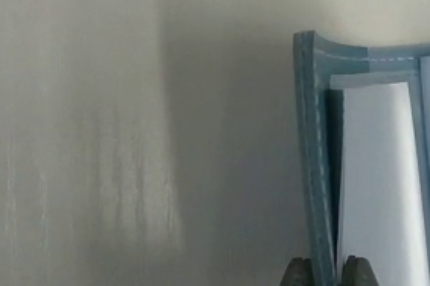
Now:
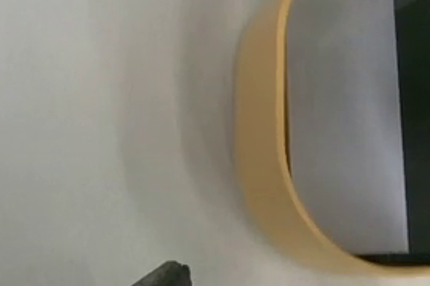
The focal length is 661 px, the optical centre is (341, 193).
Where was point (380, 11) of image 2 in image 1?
out of view
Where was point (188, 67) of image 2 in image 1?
out of view
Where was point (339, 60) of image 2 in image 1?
out of view
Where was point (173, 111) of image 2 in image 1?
out of view
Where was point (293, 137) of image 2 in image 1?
out of view
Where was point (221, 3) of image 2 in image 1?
out of view
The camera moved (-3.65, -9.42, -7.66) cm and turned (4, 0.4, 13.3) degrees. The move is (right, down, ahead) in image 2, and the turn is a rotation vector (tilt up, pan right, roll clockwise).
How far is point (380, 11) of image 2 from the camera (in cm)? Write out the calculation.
Match in image 1: out of view, so can't triangulate
Estimated depth ≈ 21.7 cm
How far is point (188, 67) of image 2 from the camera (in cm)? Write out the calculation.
Match in image 1: out of view, so can't triangulate
Estimated depth ≈ 21.0 cm
